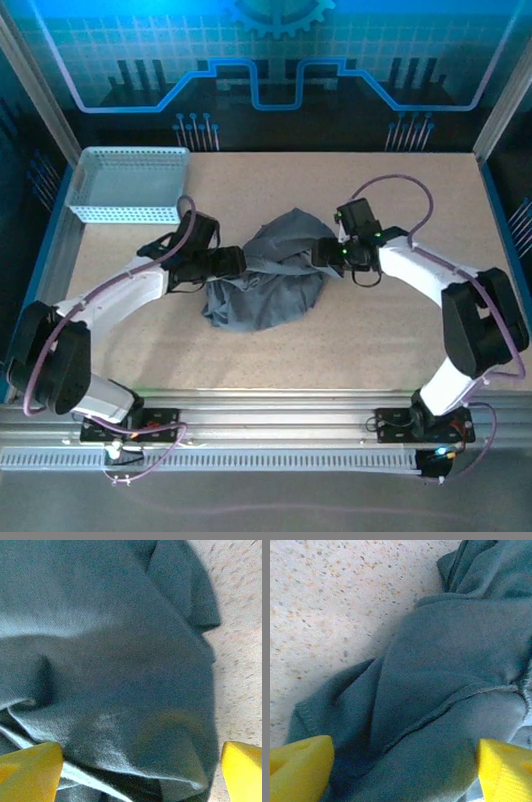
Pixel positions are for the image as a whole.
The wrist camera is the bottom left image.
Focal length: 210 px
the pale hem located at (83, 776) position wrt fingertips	2.6cm to the left, 1.1cm down, 0.3cm back
